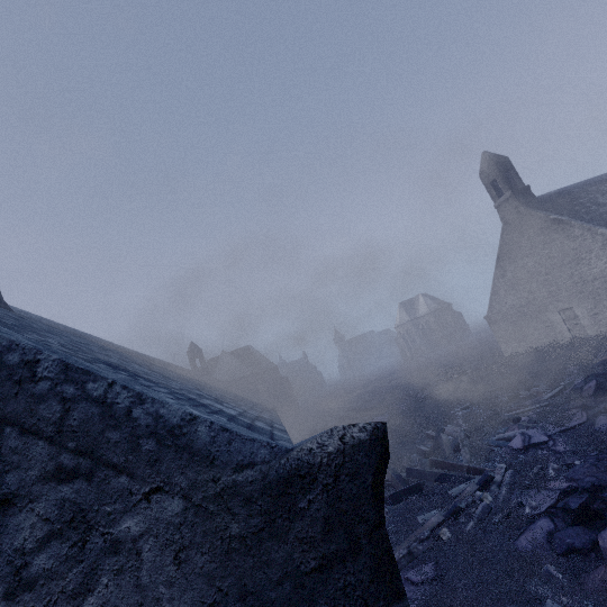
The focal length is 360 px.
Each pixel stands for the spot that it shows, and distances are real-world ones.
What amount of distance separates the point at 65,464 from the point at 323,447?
3.62 feet

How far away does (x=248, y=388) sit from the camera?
4912 centimetres

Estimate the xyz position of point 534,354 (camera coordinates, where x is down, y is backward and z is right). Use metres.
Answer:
(3.26, -23.00, 14.70)

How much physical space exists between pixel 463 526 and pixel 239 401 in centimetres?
733

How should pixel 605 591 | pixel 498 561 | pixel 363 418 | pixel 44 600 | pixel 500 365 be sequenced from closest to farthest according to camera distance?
pixel 44 600
pixel 605 591
pixel 498 561
pixel 363 418
pixel 500 365

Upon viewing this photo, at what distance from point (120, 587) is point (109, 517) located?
26 centimetres

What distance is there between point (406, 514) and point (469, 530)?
1.41 m

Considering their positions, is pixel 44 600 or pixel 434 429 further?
pixel 434 429

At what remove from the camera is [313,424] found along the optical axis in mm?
33097

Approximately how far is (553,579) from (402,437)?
1138 centimetres

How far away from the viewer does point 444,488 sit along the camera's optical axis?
8025 millimetres

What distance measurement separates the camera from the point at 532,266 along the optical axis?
74.1ft

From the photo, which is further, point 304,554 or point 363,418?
point 363,418

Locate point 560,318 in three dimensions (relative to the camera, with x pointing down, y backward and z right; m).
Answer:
(0.93, -21.99, 15.66)

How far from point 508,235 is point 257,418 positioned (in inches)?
885

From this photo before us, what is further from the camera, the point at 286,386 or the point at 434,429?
the point at 286,386

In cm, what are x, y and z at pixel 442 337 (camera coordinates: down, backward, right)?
(676, -7095, 2731)

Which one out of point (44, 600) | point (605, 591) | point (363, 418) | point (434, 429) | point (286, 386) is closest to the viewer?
point (44, 600)

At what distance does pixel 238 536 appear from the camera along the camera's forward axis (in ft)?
4.90

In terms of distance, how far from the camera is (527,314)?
79.4ft

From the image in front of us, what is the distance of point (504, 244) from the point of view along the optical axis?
24.1 meters

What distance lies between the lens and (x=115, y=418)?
163 centimetres

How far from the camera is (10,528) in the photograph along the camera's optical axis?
4.85 feet
